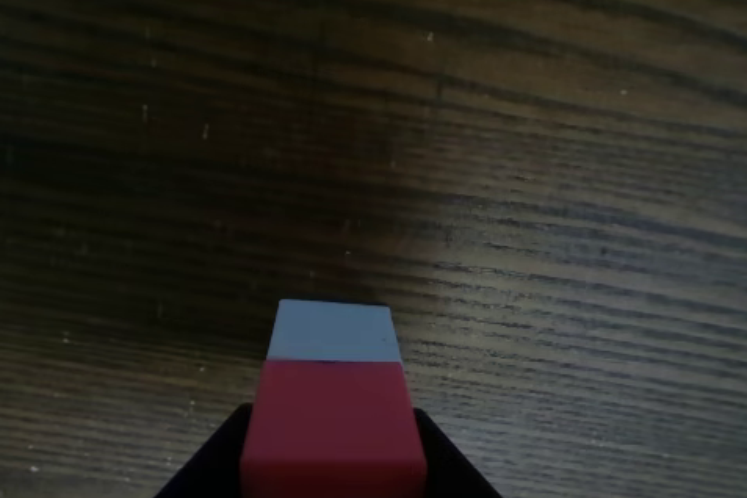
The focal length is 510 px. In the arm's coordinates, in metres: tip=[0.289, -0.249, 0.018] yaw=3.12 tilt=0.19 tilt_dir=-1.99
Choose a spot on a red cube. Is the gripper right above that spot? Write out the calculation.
Red cube: pixel (332, 422)
Going straight down, the gripper lands at: (324, 362)
Error right in the image ≈ 0.001 m
Error up in the image ≈ 0.014 m (measured parallel to the ground, though from here the point appears below the landing spot)
Image right, in the arm's axes = (cos(yaw), sin(yaw)) = (cos(3.12), sin(3.12)) = (-1.000, 0.022)
Image up, in the arm's axes = (-sin(yaw), cos(yaw)) = (-0.022, -1.000)
Move = error right × image right + error up × image up = 0.001 × (-1.000, 0.022) + 0.014 × (-0.022, -1.000) = (-0.001, -0.014) m
Goal = tip + move = (0.289, -0.249) + (-0.001, -0.014) = (0.288, -0.263) m
Distance to move = √((-0.001)² + (-0.014)²) = 0.014 m
Lined up (within 0.02 m)? 0.014 < 0.02, so yes
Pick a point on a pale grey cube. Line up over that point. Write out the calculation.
Pale grey cube: pixel (335, 332)
Going straight down, the gripper lands at: (324, 362)
Error right in the image ≈ 0.003 m
Error up in the image ≈ 0.015 m
Image right, in the arm's axes = (cos(yaw), sin(yaw)) = (cos(3.12), sin(3.12)) = (-1.000, 0.022)
Image up, in the arm's axes = (-sin(yaw), cos(yaw)) = (-0.022, -1.000)
Move = error right × image right + error up × image up = 0.003 × (-1.000, 0.022) + 0.015 × (-0.022, -1.000) = (-0.003, -0.015) m
Goal = tip + move = (0.289, -0.249) + (-0.003, -0.015) = (0.286, -0.264) m
Distance to move = √((-0.003)² + (-0.015)²) = 0.015 m
Lined up before the move (within 0.02 m)? 0.015 < 0.02, so yes
